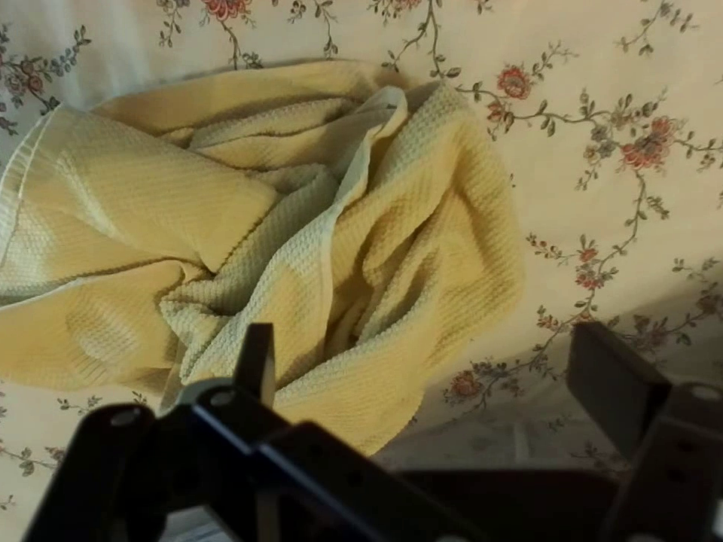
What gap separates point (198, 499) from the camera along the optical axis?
0.374 ft

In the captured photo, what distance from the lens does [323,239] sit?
0.320 metres

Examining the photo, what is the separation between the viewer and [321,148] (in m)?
0.371

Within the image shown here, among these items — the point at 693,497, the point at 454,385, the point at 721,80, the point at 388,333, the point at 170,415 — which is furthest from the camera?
the point at 454,385

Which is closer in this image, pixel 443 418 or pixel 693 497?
pixel 693 497

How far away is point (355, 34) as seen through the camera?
1.257 feet

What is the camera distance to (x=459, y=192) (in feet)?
1.265

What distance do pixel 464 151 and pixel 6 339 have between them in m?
0.353

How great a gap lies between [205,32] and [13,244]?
19.8 centimetres

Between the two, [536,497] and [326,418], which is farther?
[326,418]

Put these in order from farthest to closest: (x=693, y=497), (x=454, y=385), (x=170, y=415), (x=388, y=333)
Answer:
(x=454, y=385), (x=388, y=333), (x=170, y=415), (x=693, y=497)

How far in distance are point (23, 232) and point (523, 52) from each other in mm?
369

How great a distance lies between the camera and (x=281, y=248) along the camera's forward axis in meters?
0.339

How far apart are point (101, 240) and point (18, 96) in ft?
0.413

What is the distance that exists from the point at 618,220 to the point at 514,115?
0.127 meters

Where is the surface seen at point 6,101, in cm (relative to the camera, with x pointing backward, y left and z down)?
(-38.3, 25.7, -12.3)

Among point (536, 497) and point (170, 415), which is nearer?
point (536, 497)

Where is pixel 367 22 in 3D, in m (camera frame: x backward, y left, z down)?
(-0.381, -0.003, -0.170)

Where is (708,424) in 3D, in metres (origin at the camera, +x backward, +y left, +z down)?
(-0.108, -0.064, 0.029)

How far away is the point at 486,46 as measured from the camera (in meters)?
0.397

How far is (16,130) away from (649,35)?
46.1 centimetres

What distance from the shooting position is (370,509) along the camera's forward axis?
0.077m

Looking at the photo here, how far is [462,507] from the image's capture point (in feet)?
0.286
